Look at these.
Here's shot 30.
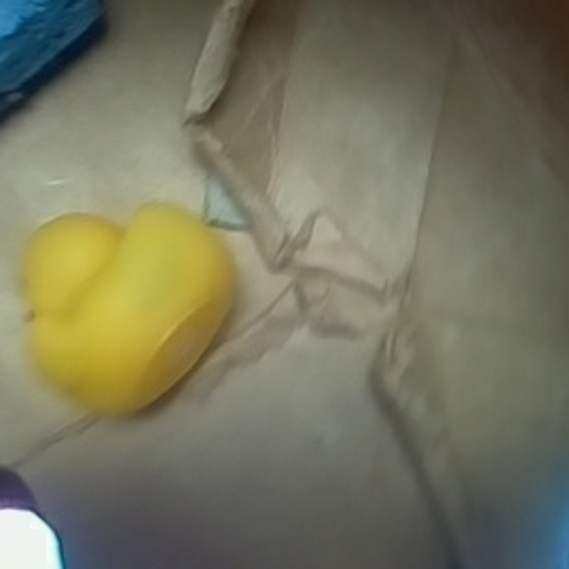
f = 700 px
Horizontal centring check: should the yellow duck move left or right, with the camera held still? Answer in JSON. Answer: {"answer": "right"}
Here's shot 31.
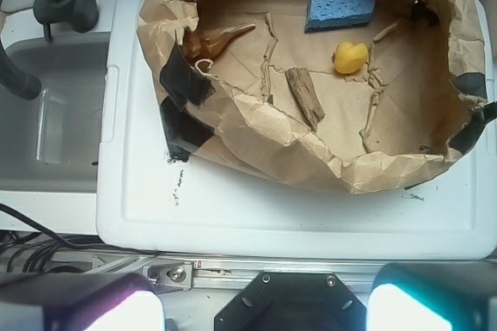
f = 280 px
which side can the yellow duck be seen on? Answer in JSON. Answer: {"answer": "right"}
